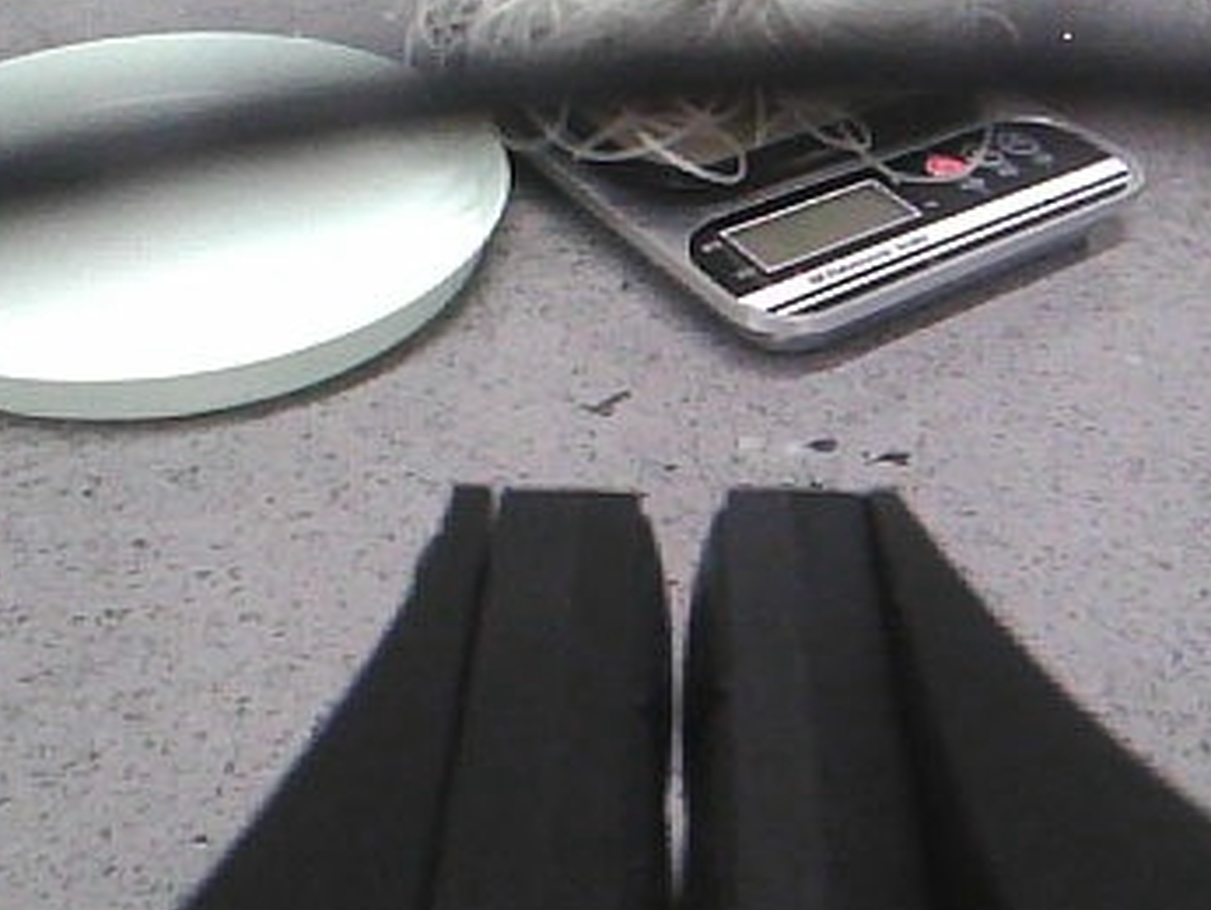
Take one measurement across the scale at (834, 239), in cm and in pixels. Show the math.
Real span: about 14.6 cm
Edge pixels: (637, 253), (1137, 190)
Span in pixels = sqrt((1137 - 637)^2 + (253 - 190)^2) = 504 px
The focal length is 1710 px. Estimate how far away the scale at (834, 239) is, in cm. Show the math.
Distance from the camera = focal length * real span / span in pixels = 1710 * 14.6 / 504 = 49.5 cm
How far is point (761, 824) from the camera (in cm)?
8.5
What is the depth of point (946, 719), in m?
0.09
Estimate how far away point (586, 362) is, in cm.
44.1
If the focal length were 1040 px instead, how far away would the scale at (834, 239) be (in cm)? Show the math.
Distance from the camera = focal length * real span / span in pixels = 1040 * 14.6 / 504 = 30.1 cm
